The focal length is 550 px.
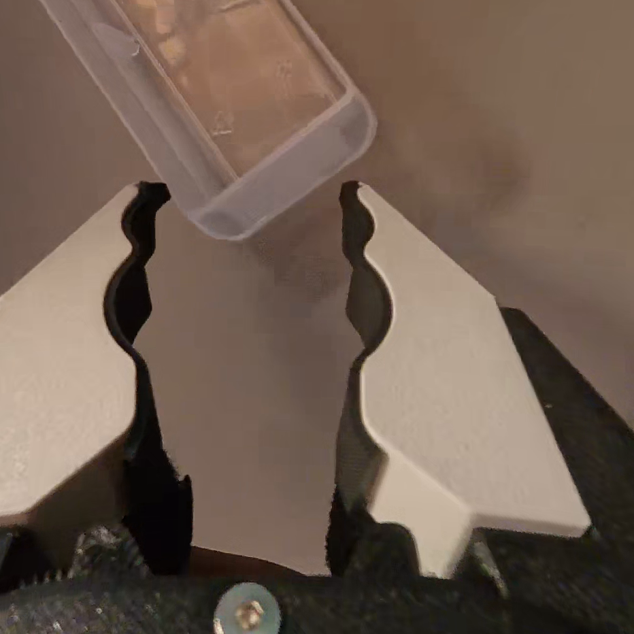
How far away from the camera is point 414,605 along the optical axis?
0.186ft

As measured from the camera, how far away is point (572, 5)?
0.15m

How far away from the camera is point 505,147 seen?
163 mm

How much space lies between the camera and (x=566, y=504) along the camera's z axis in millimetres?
71

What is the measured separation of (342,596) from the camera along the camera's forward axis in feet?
0.18

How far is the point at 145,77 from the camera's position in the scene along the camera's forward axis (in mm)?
168

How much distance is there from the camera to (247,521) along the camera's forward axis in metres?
0.21

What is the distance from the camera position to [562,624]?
0.06 m

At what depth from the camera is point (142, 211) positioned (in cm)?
11.7
